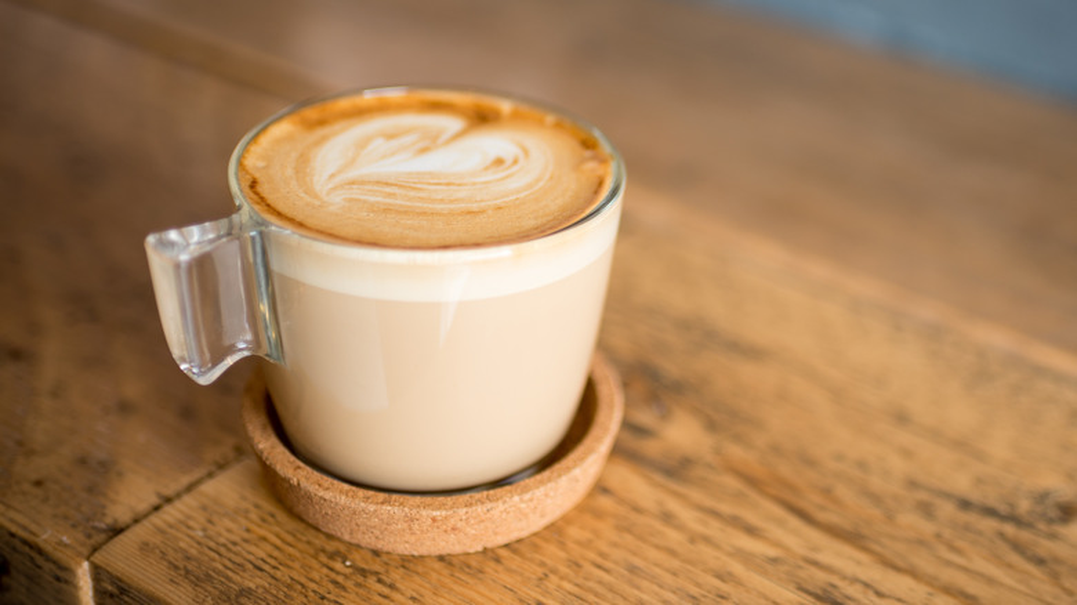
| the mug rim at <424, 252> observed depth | 28.6 cm. |
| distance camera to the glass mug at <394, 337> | 29.8 cm. |
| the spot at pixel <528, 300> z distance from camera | 30.1 cm. |
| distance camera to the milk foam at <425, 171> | 32.6 cm. |
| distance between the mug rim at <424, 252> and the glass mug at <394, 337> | 2.2 cm. |
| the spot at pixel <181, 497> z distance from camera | 33.9 cm. |
